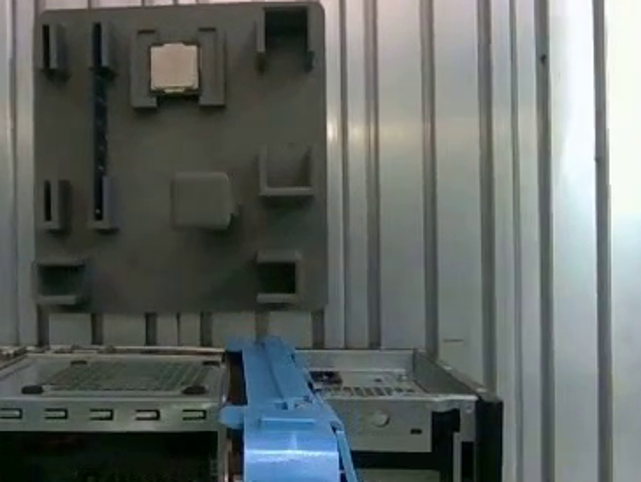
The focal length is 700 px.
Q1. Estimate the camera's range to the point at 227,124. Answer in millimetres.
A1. 487

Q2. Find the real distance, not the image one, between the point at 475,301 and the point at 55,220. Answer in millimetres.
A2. 298

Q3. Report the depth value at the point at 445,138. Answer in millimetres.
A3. 508

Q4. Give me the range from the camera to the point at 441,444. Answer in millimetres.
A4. 337

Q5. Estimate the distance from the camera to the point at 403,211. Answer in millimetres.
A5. 505

